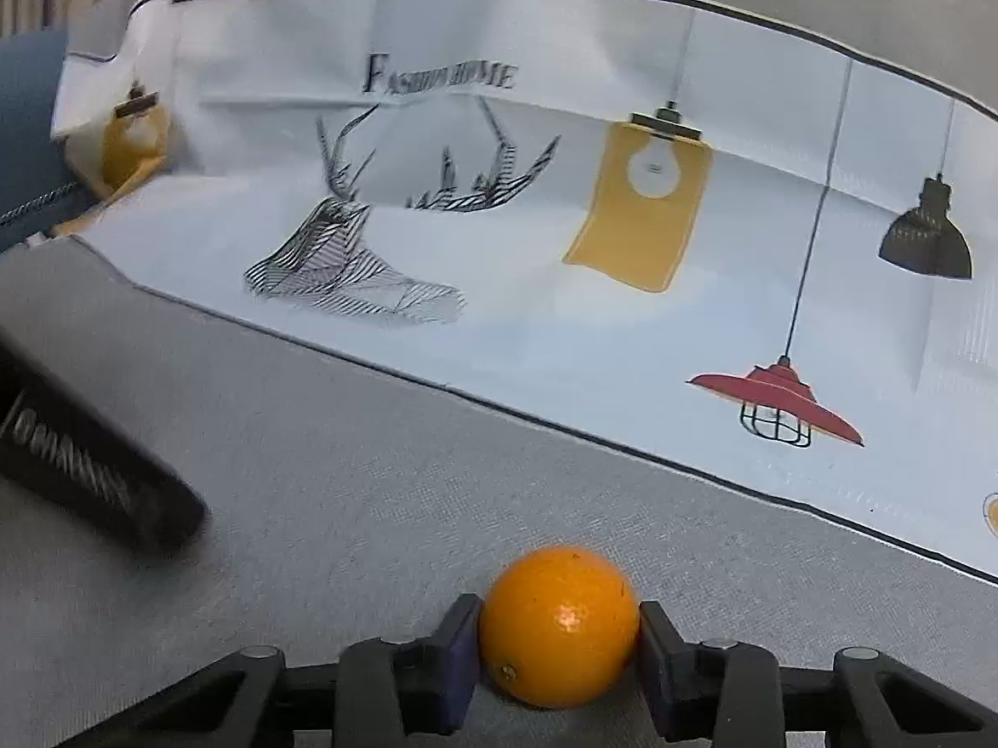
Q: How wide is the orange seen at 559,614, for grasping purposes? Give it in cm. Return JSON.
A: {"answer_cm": 3.3}
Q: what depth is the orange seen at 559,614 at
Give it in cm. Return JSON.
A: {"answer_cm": 12.3}
